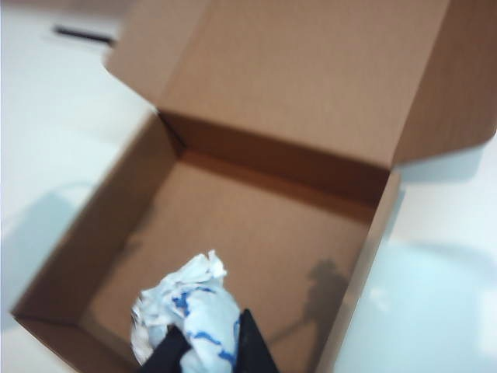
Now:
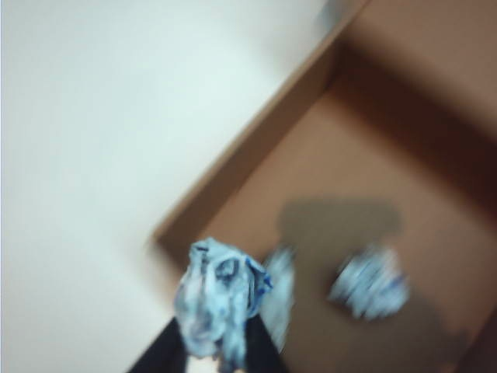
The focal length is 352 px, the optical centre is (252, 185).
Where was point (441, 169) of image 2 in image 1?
[287, 192]
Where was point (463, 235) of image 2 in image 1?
[316, 243]
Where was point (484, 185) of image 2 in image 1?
[325, 194]
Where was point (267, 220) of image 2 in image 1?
[154, 282]
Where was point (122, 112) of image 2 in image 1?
[34, 226]
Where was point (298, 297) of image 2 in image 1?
hidden
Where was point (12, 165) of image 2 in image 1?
out of view
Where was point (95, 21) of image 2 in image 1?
[12, 162]
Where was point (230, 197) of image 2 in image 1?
[121, 271]
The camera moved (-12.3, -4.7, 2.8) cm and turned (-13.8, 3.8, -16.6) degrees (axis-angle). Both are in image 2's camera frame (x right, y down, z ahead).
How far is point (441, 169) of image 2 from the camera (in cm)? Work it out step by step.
Same point in image 1: (287, 192)
Lens distortion: small
Without the rotation = (287, 192) rotated by (13.8, -3.8, 16.6) degrees = (273, 114)
Shift in x = 273 - 441 = -168 px
Pixels from centre = 273 - 252 = 21 px
Depth = (focal length · move right - pixels from centre · move ahead) / shift = (352 · (-12.3) - 21 · 2.8) / (-168) = (-4329.6 - 58.8) / (-168) = -4388.4 / (-168) = 26.1 cm
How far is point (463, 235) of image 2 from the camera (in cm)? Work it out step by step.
Same point in image 1: (316, 243)
Lens distortion: small
Without the rotation = (316, 243) rotated by (13.8, -3.8, 16.6) degrees = (285, 171)
Shift in x = 285 - 463 = -178 px
Pixels from centre = 285 - 252 = 33 px
Depth = (focal length · move right - pixels from centre · move ahead) / shift = (352 · (-12.3) - 33 · 2.8) / (-178) = (-4329.6 - 92.4) / (-178) = -4422 / (-178) = 24.8 cm
